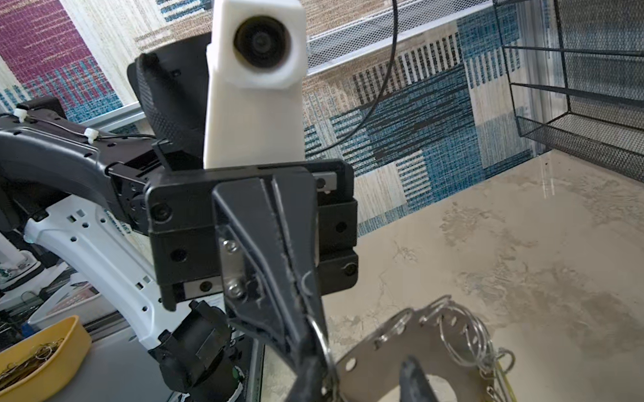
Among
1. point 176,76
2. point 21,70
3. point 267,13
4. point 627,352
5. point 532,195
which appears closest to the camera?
point 267,13

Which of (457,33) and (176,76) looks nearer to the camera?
(176,76)

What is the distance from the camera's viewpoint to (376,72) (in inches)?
26.32

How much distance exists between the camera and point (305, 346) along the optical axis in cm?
10.1

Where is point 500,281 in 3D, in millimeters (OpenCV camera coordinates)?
(272, 114, 469)

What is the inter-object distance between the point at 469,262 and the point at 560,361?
0.196 metres

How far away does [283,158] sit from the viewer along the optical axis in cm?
17.7

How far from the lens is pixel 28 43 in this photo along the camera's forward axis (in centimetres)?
61.6

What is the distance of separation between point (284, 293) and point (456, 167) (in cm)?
74.4

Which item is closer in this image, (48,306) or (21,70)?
(21,70)

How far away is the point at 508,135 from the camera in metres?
0.742

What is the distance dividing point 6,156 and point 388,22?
0.557 m

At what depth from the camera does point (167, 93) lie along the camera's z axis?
210 millimetres

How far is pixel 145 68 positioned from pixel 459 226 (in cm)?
56.5

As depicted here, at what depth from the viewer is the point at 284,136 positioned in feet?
0.559

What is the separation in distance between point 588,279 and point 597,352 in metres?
0.106

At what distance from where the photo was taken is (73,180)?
32.5 centimetres

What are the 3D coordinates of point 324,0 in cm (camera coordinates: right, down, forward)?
(0.7, -36.2, 61.3)

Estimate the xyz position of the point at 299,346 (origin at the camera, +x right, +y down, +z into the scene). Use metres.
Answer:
(-0.006, 0.040, 0.100)

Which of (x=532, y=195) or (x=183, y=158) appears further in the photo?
(x=532, y=195)

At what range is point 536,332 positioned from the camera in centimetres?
38.3

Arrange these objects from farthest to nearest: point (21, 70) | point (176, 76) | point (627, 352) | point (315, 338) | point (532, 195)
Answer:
point (21, 70)
point (532, 195)
point (627, 352)
point (176, 76)
point (315, 338)

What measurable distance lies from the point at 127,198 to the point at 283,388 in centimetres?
34.1
